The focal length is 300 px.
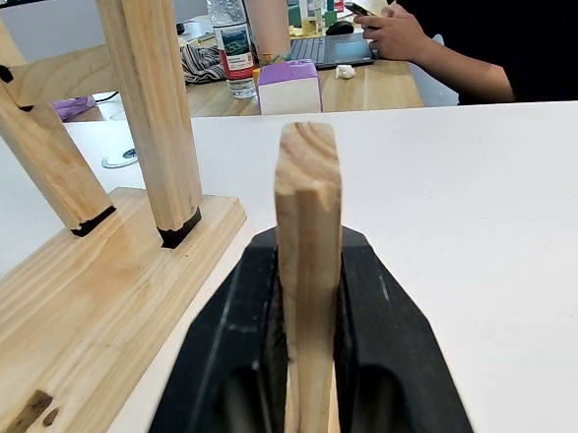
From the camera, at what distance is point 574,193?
0.778 ft

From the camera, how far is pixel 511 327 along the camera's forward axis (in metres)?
0.17

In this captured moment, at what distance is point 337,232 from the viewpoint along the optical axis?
0.06 meters

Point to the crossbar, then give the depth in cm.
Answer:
(308, 174), 6.1 cm

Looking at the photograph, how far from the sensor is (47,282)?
220mm

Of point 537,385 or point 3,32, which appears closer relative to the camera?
point 537,385

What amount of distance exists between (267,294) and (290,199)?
0.067 ft

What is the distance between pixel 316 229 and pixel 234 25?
24.32 inches

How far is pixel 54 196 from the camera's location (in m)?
0.25

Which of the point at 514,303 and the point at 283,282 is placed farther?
the point at 514,303

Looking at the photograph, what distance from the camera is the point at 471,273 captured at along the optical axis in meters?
0.20

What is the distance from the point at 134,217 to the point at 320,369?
235mm

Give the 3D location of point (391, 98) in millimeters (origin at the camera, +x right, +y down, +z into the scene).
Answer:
(182, -209, 527)

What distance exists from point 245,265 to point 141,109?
0.15m

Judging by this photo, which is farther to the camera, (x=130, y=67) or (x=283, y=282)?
(x=130, y=67)

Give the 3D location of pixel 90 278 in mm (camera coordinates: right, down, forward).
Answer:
(-138, 44, 217)

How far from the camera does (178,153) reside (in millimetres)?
204

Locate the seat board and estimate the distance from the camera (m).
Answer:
(102, 292), 0.205 m

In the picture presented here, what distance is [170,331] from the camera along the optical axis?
0.648 ft
